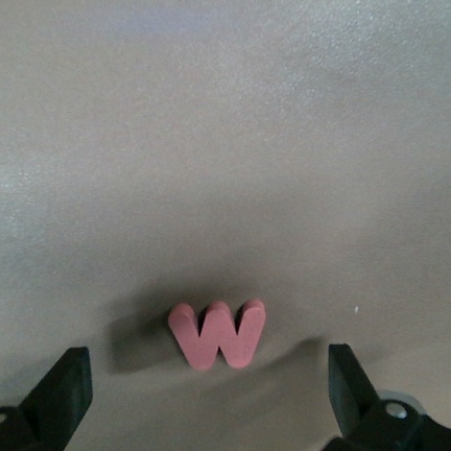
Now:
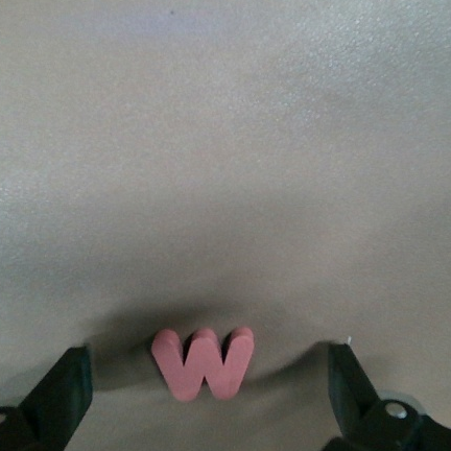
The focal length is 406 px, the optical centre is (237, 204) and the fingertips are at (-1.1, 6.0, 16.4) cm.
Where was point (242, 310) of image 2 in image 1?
[254, 283]
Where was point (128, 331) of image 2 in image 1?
[145, 307]
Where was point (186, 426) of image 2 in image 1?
[200, 400]
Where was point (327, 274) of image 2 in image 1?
[333, 248]
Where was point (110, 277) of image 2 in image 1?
[126, 254]
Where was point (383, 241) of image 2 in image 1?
[387, 214]
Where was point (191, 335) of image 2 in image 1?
[206, 308]
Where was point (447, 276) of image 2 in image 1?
[448, 247]
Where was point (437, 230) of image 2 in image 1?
[439, 201]
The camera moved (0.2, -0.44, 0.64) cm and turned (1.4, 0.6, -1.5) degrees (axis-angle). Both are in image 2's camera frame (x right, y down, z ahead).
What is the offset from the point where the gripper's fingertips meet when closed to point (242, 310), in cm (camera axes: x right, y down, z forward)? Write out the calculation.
In image 1: (254, 283)
Lens distortion: small
Without the rotation = (254, 283) rotated by (-1.4, -0.6, 1.5) degrees = (248, 294)
Shift in y = 294 - 310 = -16 px
Pixels from centre = 294 - 204 = 90 px
Depth = (focal length × move down - pixels from centre × move ahead) / shift = (406 × (-0.44) - 90 × 0.64) / (-16) = (-178.64 - 57.6) / (-16) = -236.24 / (-16) = 14.8 cm
Right of the camera = (x - centre x) × depth / focal length = (242 - 237) × 14.8 / 406 = 0.2 cm
Down from the camera = (y - centre y) × depth / focal length = (310 - 204) × 14.8 / 406 = 3.9 cm
Offset = (right, down, depth) - fingertips = (0.2, 3.9, 14.8) - (-1.1, 6.0, 16.4) = (1.3, -2.1, -1.6) cm
Between the fingers? no
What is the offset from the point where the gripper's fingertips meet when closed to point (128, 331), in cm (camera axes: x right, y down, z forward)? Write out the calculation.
In image 1: (145, 307)
Lens distortion: small
Without the rotation = (145, 307) rotated by (-1.4, -0.6, 1.5) degrees = (137, 315)
Shift in y = 315 - 331 = -16 px
Pixels from centre = 315 - 204 = 111 px
Depth = (focal length × move down - pixels from centre × move ahead) / shift = (406 × (-0.44) - 111 × 0.64) / (-16) = (-178.64 - 71.04) / (-16) = -249.68 / (-16) = 15.6 cm
Right of the camera = (x - centre x) × depth / focal length = (128 - 237) × 15.6 / 406 = -4.2 cm
Down from the camera = (y - centre y) × depth / focal length = (331 - 204) × 15.6 / 406 = 4.9 cm
Offset = (right, down, depth) - fingertips = (-4.2, 4.9, 15.6) - (-1.1, 6.0, 16.4) = (-3.1, -1.1, -0.8) cm
Between the fingers? maybe
